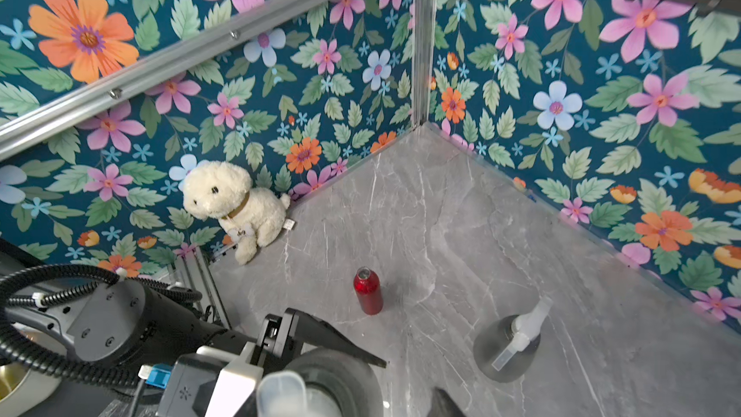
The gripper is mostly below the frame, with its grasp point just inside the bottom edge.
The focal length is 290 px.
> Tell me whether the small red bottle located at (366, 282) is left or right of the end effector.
right
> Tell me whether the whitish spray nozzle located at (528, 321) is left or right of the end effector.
right
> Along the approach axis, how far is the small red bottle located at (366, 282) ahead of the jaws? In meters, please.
0.362
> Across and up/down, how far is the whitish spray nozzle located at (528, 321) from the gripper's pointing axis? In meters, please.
right by 0.232, down by 0.157
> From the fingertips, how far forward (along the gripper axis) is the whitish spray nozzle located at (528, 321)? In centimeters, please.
22.1
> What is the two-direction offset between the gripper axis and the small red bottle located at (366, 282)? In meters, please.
right by 0.046, down by 0.199
